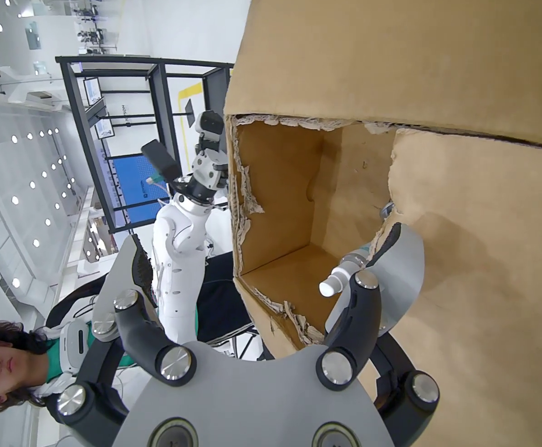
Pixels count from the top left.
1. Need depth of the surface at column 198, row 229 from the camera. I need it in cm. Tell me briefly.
It's 45.5 cm away.
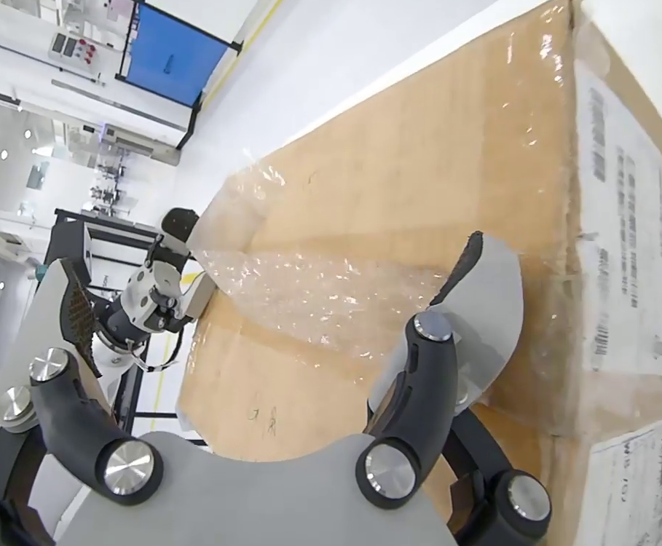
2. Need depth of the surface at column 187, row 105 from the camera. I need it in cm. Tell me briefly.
It's 397.8 cm away.
